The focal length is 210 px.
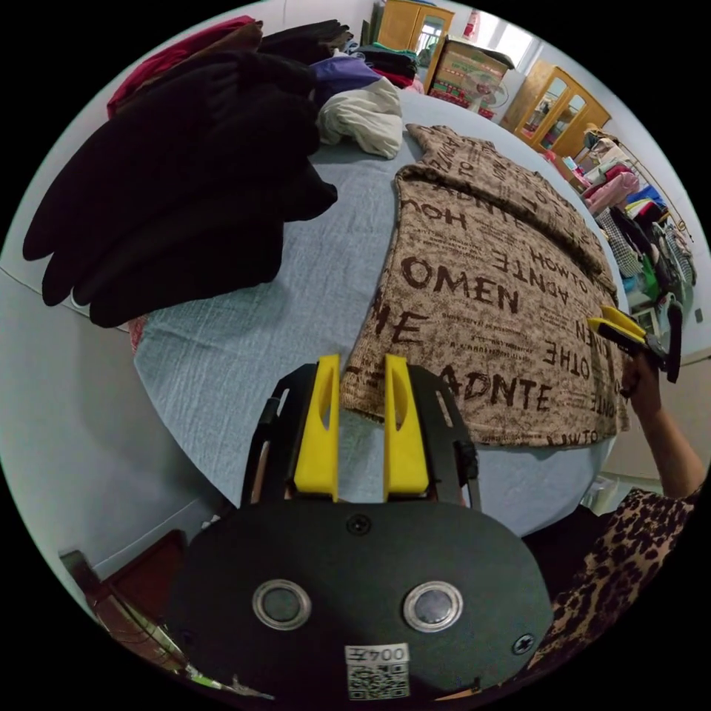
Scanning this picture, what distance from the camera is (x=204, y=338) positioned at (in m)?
0.19

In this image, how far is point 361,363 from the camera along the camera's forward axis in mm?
184

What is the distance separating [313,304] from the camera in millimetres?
202

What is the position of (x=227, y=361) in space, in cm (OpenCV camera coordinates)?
(-13.1, -0.1, 18.7)

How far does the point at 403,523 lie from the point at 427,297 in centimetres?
20.7

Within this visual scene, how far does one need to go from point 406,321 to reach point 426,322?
0.02m

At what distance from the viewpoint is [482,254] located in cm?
22.6

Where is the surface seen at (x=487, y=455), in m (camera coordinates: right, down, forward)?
(0.145, 0.104, 0.193)

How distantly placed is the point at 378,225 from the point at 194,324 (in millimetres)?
245

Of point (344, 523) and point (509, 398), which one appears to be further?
point (509, 398)

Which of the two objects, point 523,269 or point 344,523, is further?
point 523,269

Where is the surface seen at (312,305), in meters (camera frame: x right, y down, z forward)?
(-0.045, -0.057, 0.202)

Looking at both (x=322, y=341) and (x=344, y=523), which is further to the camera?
(x=322, y=341)

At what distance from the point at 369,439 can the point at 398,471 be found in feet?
0.41

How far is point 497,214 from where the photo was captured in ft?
0.80

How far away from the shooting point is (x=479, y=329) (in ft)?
0.68

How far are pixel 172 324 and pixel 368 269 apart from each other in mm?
239

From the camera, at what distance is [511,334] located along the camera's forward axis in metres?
0.21

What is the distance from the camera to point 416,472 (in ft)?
0.21

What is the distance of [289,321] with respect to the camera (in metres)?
0.20

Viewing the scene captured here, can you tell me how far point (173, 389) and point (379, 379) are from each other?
225 mm
